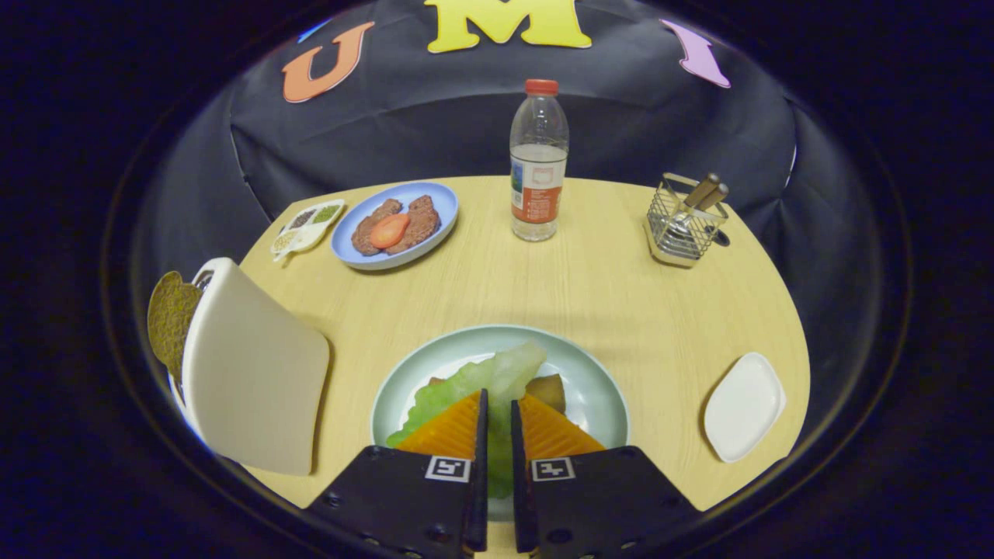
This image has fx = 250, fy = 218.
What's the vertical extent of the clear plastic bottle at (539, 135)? ~20.3cm
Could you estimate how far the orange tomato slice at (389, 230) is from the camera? ~31.4cm
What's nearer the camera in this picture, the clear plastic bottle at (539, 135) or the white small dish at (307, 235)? The clear plastic bottle
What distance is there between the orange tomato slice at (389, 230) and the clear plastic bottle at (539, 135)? ~23.8cm
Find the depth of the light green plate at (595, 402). ~17.6cm
